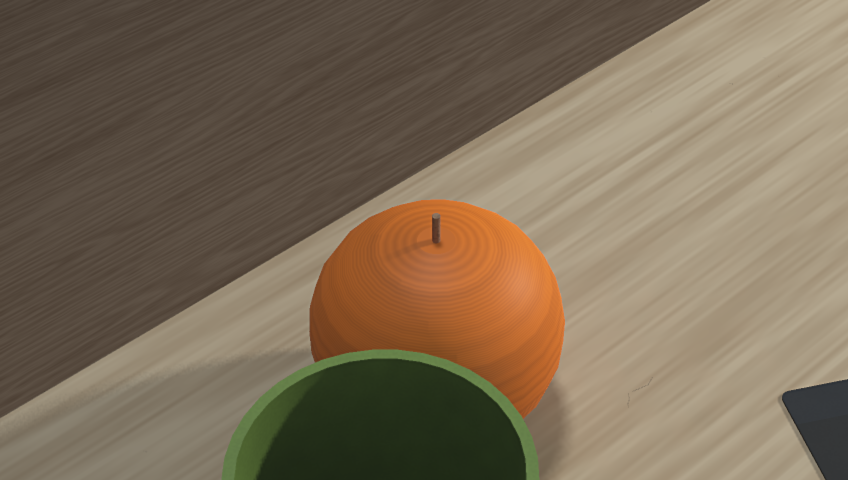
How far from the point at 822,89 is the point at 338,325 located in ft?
0.908

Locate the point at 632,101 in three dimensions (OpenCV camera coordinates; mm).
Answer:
(88, -59, 580)

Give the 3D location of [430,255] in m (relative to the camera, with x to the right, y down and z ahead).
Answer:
(0.002, 0.005, 0.408)

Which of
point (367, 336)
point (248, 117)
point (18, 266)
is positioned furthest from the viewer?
point (248, 117)

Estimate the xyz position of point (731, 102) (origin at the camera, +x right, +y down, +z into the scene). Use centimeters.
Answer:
(13.0, -5.8, 57.9)

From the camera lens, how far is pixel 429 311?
0.399 metres

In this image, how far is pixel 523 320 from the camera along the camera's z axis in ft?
1.335

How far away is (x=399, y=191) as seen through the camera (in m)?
0.540

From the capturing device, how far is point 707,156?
0.554 m

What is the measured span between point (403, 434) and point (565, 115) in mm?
238

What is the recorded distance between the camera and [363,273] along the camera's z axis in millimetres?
410

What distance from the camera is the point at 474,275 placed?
0.405m

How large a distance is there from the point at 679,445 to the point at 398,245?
0.119 metres

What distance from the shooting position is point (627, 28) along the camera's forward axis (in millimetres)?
1933

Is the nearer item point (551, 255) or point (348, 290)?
point (348, 290)

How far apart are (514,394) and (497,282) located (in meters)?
0.035

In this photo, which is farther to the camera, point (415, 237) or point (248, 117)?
point (248, 117)

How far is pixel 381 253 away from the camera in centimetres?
41.2

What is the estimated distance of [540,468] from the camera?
17.46 inches

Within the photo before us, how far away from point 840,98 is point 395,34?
4.542 ft

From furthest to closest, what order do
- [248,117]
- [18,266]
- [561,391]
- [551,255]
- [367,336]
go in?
[248,117]
[18,266]
[551,255]
[561,391]
[367,336]

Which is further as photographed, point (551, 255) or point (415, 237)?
point (551, 255)

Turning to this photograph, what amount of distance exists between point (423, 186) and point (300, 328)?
87 millimetres
